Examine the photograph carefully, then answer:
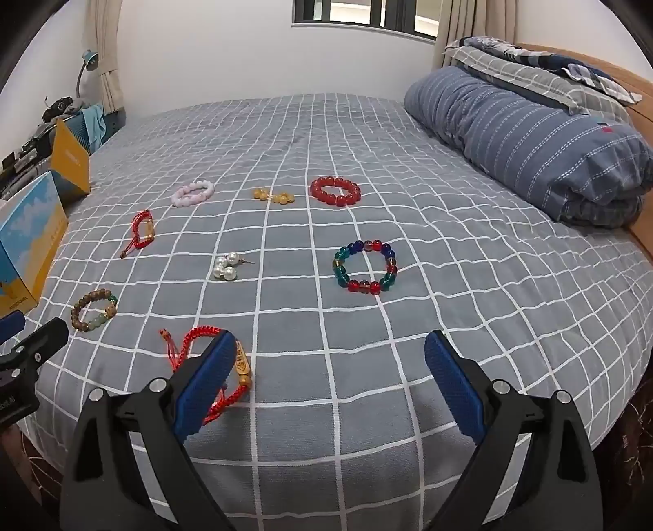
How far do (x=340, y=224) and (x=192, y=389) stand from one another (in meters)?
0.23

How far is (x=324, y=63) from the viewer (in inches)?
34.76

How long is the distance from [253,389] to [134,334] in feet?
0.38

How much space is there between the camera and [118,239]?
0.24m

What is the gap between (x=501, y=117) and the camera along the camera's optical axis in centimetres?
38.6

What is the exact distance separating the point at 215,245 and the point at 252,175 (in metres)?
0.19

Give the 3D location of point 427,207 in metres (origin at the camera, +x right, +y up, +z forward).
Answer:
(0.128, 0.081, 0.323)

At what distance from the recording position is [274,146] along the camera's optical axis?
534 mm

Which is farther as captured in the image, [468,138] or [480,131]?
[468,138]

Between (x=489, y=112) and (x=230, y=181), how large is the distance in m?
0.58

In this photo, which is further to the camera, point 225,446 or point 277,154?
point 277,154

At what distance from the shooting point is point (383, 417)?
0.424 ft

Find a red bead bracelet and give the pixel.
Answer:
(335, 190)

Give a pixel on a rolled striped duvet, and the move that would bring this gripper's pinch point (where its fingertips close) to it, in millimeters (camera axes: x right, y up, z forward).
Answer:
(530, 147), offset (370, 260, 195)

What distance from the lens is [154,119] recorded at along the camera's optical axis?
2.727 feet

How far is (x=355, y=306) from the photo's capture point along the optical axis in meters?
0.20

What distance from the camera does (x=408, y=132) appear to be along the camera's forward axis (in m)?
0.75

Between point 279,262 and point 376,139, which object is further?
point 376,139

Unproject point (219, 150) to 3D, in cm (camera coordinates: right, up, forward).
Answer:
(-28.3, 28.9, 53.3)

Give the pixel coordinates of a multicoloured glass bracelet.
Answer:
[365, 266]
